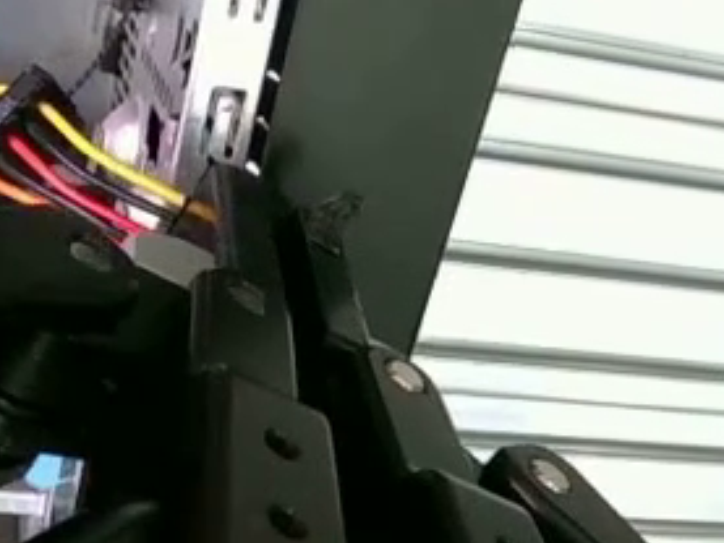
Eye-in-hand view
Which is the far one, point (228,447) or point (265,338)? Reply in plain English. Point (265,338) is the farther one.
Need the camera-distance difference: point (443,372) minus point (37,343). Give it in metres. Reply in plain English. Depth difference is 0.312 m.
Where along the depth axis is point (597,11), counting from the camera in metres? Reply in plain English. It's roughly 0.366 m from the lens.
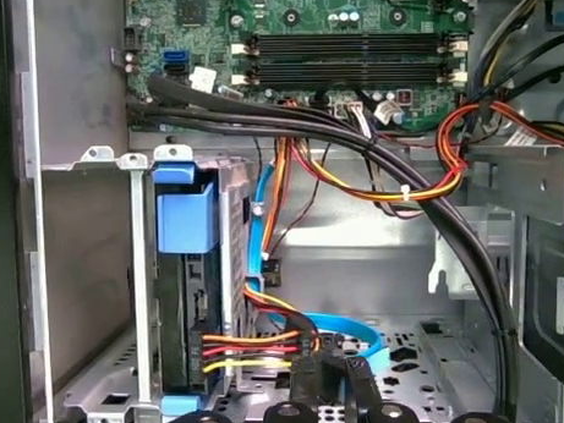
Which is the far one, point (322,283) or point (273,181)? Reply in plain English. Point (322,283) is the farther one.
Need the camera-distance difference: point (394,372) minus point (219,335). Give it in metres. Reply in plain English. Depth difference is 0.068 m.
Where along the depth axis is point (529,215), counting from the camera in metres? Reply in plain English. It's roughly 0.237 m from the lens.
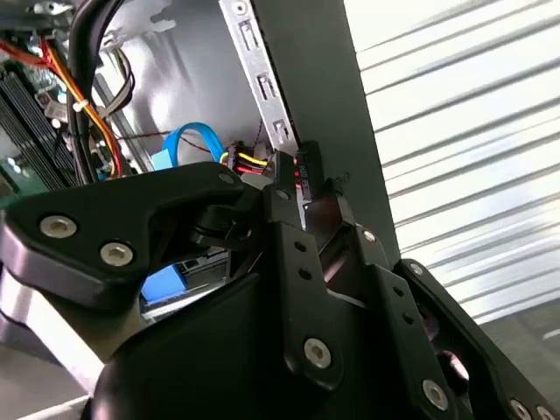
Which is the far one, point (347,166) or point (552,250)? Reply in plain English. Point (552,250) is the farther one.
Where along the depth axis is point (84,73), counting from the camera in metres? Reply in plain English. It's roughly 0.207 m from the lens.
